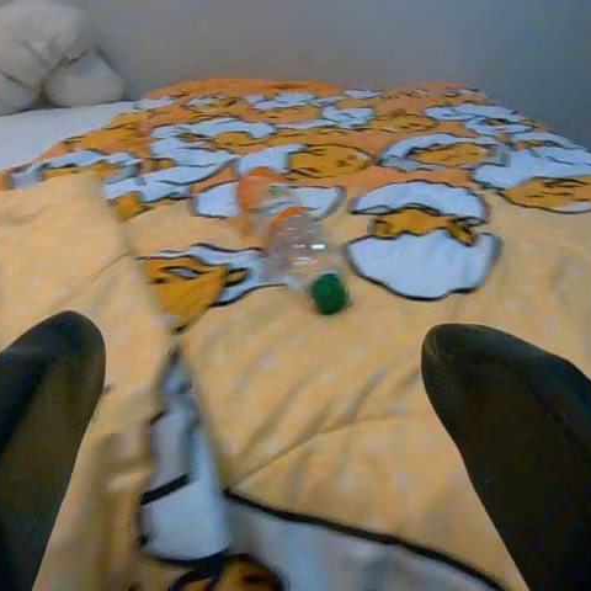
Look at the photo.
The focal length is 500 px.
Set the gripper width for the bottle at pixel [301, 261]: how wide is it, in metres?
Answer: 0.050 m.
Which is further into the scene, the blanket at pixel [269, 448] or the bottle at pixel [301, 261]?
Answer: The bottle.
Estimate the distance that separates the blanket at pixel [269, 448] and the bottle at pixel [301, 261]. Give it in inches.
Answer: 7.4 in.
